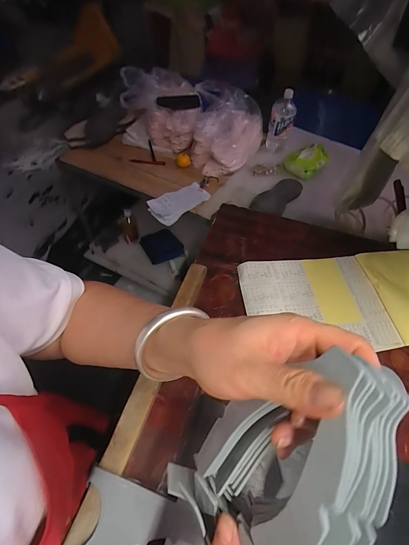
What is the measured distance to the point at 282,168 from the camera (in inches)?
42.93

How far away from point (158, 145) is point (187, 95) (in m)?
0.21

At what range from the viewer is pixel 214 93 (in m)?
1.16

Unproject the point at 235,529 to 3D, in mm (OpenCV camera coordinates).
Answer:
(20, 167, 193)

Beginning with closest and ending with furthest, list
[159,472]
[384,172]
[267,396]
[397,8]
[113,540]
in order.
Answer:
[267,396] < [113,540] < [159,472] < [397,8] < [384,172]

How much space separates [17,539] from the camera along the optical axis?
207mm

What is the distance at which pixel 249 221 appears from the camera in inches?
26.68

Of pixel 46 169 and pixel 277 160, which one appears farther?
pixel 46 169

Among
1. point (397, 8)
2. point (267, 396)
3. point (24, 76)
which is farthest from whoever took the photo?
point (24, 76)

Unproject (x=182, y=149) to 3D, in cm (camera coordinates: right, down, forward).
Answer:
(-8.3, -47.3, 114.5)

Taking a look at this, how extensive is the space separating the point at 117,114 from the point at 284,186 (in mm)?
756

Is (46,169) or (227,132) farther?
(46,169)

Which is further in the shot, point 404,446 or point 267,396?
point 404,446

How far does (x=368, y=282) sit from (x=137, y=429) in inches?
19.23

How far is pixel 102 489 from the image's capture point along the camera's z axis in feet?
1.19

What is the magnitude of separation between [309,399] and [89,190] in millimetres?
1435

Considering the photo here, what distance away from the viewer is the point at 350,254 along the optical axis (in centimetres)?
61.8

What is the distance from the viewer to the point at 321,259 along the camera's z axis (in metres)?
0.61

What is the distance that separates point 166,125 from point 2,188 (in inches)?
33.47

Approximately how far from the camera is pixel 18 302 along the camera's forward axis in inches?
9.58

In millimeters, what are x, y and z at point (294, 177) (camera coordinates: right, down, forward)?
(314, -332, 1040)

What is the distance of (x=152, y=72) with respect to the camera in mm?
1116

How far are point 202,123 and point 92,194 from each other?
0.66 m
